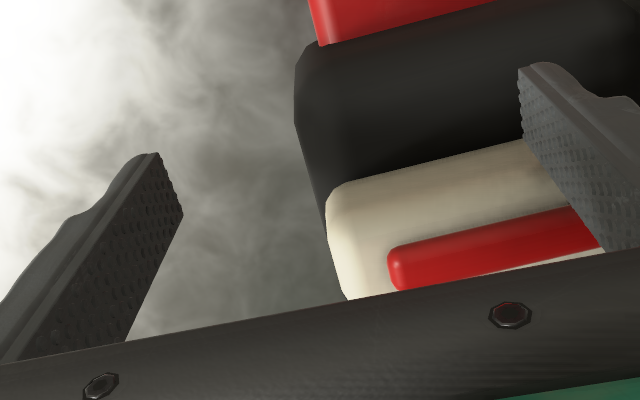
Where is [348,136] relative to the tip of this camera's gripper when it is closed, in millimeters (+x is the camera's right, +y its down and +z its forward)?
(4, -6, 25)

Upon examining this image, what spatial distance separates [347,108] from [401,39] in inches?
1.36

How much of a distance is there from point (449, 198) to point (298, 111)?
0.067 m

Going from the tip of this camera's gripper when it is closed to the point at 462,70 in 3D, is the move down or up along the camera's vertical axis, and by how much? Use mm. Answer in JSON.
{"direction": "up", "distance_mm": 28}

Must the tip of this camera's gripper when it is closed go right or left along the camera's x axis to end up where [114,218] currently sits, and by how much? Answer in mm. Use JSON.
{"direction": "left", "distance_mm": 58}

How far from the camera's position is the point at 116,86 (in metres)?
0.429

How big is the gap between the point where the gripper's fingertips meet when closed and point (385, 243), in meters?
0.034

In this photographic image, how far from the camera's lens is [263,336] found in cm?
7.5

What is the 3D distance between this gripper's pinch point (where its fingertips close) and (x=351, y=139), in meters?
0.026

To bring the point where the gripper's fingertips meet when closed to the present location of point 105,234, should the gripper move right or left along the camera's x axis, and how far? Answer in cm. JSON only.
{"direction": "left", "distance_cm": 5.8}

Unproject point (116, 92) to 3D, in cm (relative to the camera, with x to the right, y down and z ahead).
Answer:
(-14.8, -7.8, 43.1)

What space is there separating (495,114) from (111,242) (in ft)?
0.442

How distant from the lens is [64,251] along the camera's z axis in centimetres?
13.6

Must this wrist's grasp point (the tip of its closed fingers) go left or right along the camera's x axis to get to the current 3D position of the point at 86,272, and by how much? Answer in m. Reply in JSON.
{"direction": "left", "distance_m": 0.058}

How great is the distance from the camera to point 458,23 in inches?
8.50

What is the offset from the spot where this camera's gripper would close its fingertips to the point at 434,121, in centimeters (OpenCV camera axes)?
(3.4, -1.1, 2.3)

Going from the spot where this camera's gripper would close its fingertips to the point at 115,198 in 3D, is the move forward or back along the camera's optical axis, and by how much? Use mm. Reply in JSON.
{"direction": "back", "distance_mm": 25}

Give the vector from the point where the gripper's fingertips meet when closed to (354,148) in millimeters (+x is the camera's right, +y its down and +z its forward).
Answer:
(6, -2, 26)

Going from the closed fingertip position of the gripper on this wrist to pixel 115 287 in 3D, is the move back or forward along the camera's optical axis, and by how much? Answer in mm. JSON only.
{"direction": "back", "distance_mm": 42}

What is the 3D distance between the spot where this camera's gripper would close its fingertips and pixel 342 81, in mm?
34
